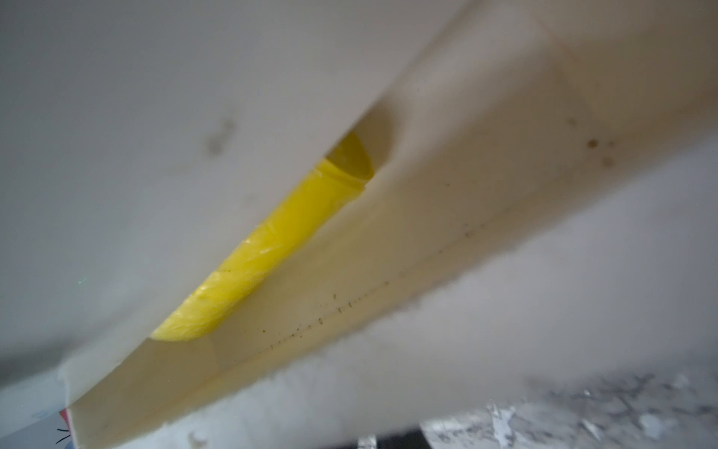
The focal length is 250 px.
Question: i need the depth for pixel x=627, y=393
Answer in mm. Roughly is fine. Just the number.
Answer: 79

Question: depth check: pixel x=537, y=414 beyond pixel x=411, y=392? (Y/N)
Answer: Y

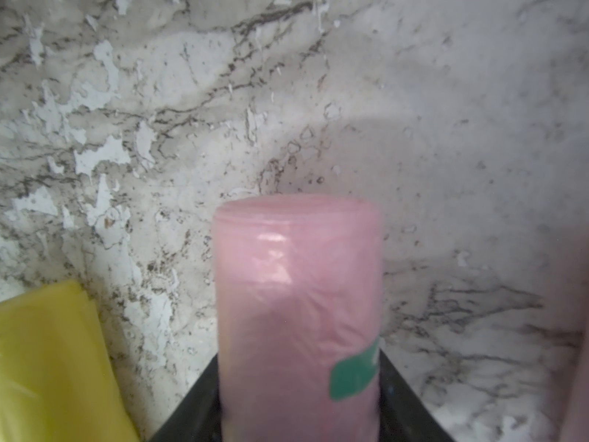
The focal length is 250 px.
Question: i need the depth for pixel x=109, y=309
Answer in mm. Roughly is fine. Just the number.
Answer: 116

